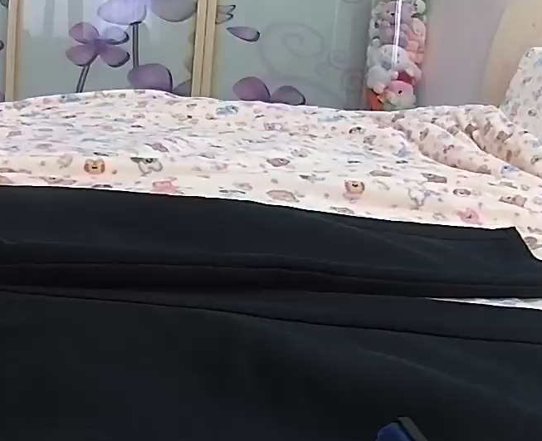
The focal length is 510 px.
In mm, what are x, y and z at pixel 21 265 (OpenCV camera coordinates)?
(-144, 24, 271)

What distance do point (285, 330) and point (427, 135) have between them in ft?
3.02

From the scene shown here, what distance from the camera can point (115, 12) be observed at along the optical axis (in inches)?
80.04

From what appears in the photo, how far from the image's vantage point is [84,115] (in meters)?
1.10

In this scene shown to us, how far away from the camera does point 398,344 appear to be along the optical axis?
27.4 centimetres

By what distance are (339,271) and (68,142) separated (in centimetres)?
62.7

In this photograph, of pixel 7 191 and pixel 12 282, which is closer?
pixel 12 282

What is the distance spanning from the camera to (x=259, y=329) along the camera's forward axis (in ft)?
0.85

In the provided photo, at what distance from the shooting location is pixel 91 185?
1.701ft

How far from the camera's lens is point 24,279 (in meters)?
0.27

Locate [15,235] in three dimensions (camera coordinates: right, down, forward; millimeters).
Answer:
(-152, 7, 279)

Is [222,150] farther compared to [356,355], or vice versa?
[222,150]

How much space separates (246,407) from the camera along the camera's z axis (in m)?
0.21

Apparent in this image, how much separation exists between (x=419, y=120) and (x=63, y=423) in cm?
111.9

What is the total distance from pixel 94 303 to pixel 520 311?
0.933 ft

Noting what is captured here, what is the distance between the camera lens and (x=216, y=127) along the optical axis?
106.5 centimetres

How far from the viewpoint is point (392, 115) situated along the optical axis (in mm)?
1206

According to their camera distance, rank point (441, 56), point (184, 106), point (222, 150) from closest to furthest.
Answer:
point (222, 150), point (184, 106), point (441, 56)

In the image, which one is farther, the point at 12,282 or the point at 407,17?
the point at 407,17

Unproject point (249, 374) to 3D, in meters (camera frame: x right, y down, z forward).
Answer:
(-0.009, 0.070, 0.228)

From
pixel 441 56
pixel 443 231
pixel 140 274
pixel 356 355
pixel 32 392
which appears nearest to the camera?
pixel 32 392

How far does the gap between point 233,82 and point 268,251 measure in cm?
202.6

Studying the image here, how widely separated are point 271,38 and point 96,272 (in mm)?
2106
